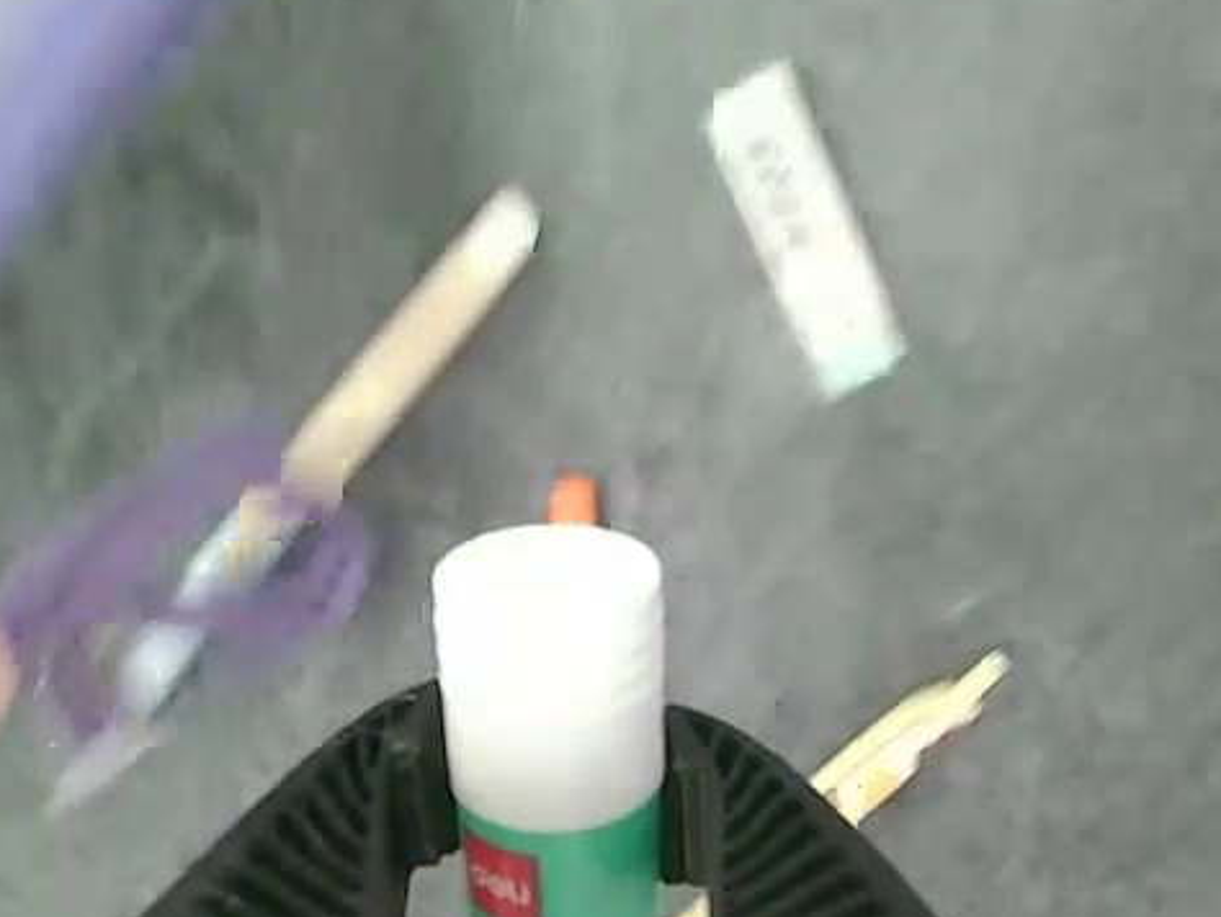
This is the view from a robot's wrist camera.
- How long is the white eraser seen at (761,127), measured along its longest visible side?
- Around 0.066 meters.
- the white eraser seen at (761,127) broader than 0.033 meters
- No.
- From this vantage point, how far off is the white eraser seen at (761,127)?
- Around 0.240 meters.
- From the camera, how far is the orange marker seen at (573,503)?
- Around 0.246 meters.
